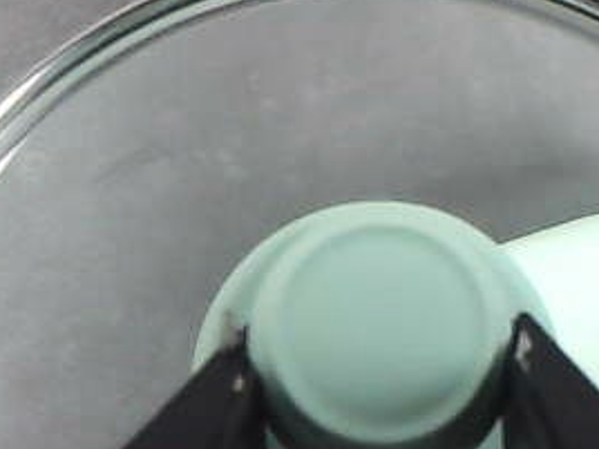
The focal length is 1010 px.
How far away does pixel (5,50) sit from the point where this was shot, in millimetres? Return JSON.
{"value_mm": 448}
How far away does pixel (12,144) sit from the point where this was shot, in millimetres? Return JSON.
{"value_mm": 171}
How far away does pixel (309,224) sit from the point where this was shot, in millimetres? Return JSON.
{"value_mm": 121}
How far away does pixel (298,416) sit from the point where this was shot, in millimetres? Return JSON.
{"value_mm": 107}
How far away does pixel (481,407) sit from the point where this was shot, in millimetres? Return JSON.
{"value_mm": 109}
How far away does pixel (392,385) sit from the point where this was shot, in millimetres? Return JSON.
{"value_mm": 109}
